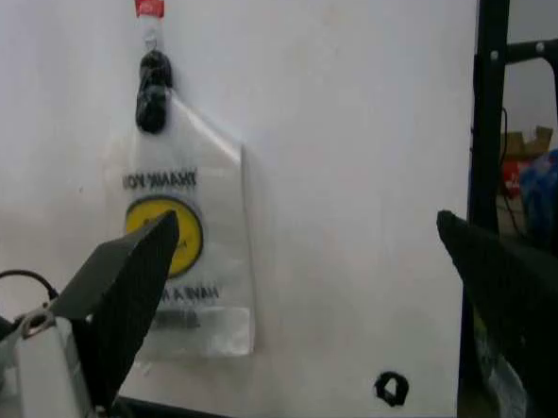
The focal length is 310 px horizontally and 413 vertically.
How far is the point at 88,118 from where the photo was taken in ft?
2.05

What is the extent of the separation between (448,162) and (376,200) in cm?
11.4

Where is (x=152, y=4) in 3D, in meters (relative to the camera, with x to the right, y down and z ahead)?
(-0.226, -0.273, 0.544)

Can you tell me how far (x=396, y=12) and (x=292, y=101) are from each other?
0.593 feet

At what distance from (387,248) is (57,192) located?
0.71m

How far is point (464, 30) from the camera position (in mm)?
436

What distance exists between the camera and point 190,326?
57.3 centimetres

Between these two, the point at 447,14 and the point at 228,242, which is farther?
the point at 228,242

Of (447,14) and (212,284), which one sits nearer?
(447,14)

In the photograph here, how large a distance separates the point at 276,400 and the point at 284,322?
14.1 centimetres

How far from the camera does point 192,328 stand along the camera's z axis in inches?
22.58

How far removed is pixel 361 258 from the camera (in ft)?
1.75

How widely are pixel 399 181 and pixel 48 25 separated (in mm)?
708

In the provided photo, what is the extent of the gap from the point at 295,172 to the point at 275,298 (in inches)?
7.40

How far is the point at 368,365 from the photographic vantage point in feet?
1.86

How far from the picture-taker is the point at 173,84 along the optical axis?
1.834 ft

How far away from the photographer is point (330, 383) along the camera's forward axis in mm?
593

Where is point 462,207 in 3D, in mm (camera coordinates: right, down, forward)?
(286, -2, 481)

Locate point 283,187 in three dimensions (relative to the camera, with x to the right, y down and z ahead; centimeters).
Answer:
(0.8, -2.8, 54.4)

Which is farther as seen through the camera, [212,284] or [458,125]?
[212,284]

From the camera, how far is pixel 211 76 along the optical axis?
0.54 meters
